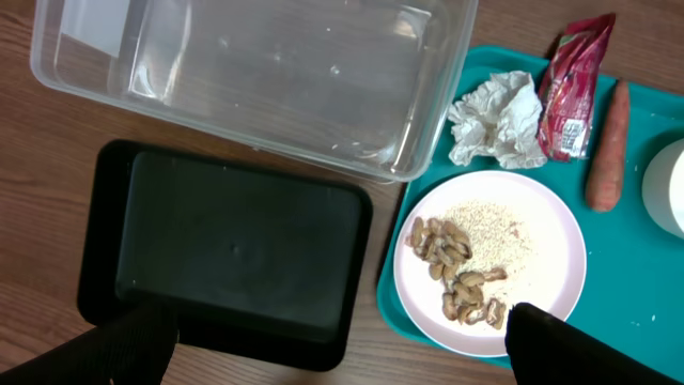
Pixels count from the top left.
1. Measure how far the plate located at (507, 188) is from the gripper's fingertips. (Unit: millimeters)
300
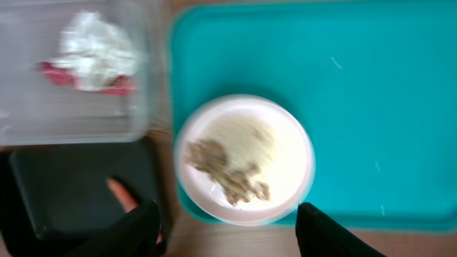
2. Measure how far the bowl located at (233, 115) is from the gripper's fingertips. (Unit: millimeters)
227
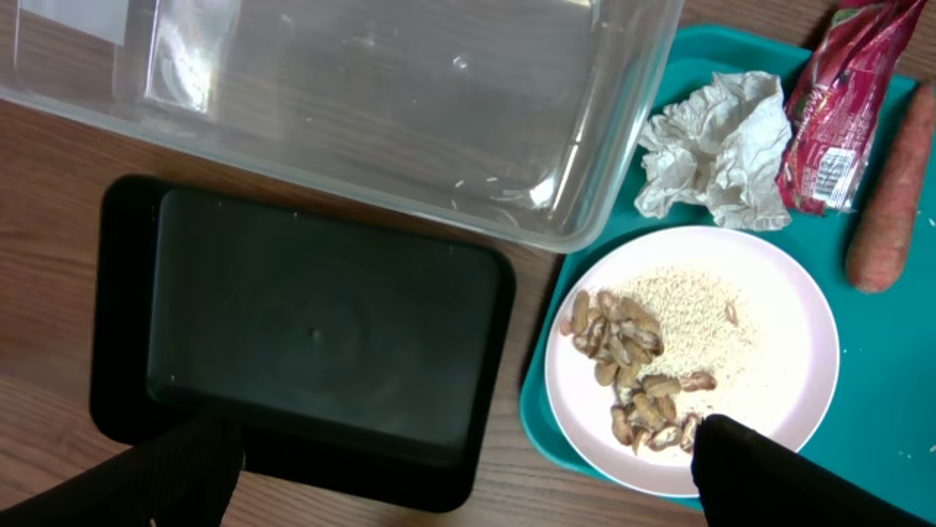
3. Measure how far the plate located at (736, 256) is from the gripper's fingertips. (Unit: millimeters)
273
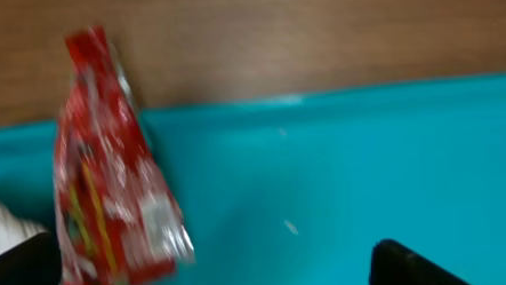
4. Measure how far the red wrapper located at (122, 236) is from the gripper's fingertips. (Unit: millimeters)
112
